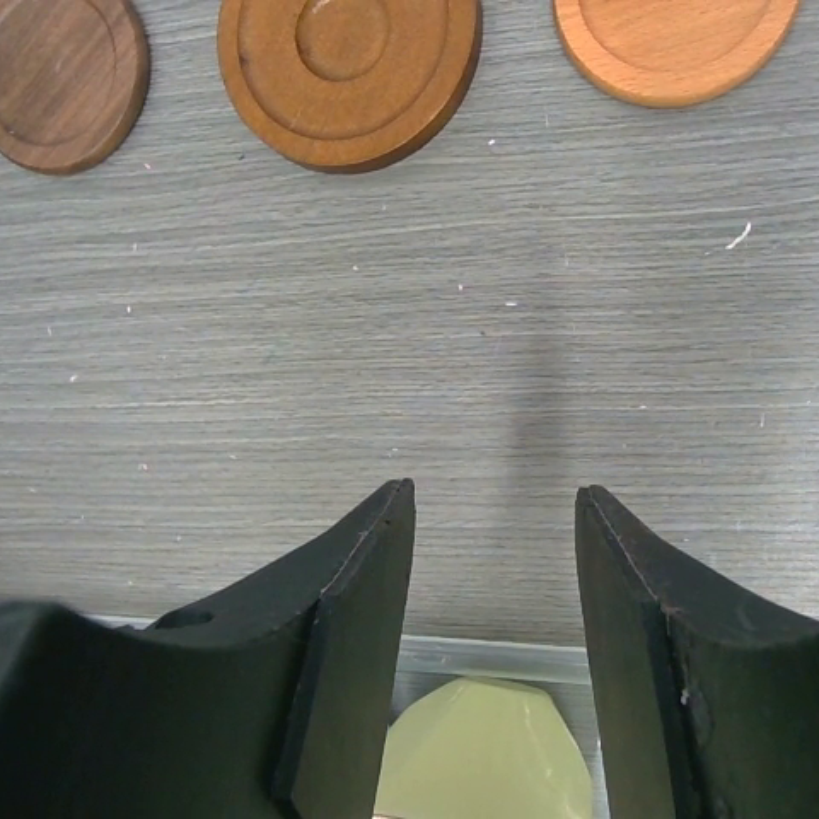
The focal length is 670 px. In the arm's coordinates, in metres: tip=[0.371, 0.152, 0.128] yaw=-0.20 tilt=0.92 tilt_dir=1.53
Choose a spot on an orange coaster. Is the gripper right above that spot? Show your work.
Orange coaster: pixel (654, 52)
Where the gripper would land: (555, 471)
Offset right in the image ≈ 0.038 m
Offset up in the image ≈ 0.154 m
Image right, in the arm's axes = (cos(yaw), sin(yaw)) = (cos(-0.20), sin(-0.20)) = (0.980, -0.199)
Image up, in the arm's axes = (-sin(yaw), cos(yaw)) = (0.199, 0.980)
Move = offset right × image right + offset up × image up = 0.038 × (0.980, -0.199) + 0.154 × (0.199, 0.980) = (0.068, 0.143) m
New position = tip + move = (0.371, 0.152) + (0.068, 0.143) = (0.439, 0.295) m
Distance to move = √(0.068² + 0.143²) = 0.158 m
Lined up (within 0.02 m)? 0.158 ≥ 0.02, so no
